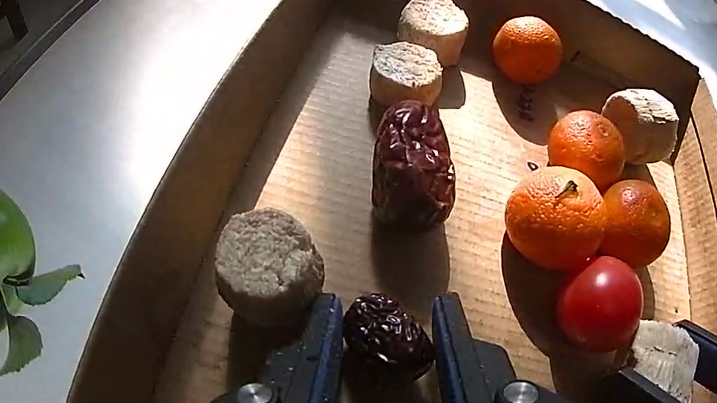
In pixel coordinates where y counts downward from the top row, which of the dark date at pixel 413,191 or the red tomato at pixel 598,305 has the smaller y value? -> The dark date.
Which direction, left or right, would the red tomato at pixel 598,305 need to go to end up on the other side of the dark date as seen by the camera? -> Left.
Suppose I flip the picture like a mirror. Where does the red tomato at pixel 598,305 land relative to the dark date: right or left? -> Left.
